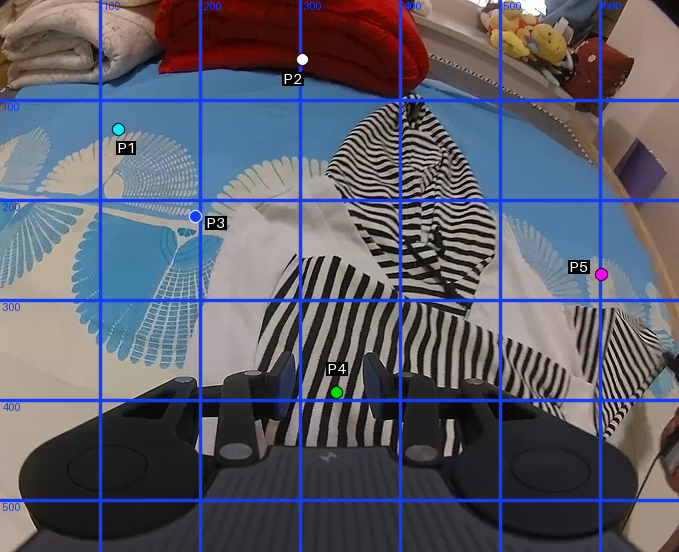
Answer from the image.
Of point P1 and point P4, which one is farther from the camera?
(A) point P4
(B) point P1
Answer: B
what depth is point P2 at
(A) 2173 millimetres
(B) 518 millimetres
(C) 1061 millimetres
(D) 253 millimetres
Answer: B
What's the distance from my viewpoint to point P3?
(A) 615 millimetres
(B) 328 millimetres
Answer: B
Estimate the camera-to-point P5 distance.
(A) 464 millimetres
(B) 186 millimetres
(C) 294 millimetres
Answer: A
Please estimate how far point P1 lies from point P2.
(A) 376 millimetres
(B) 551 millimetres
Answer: A
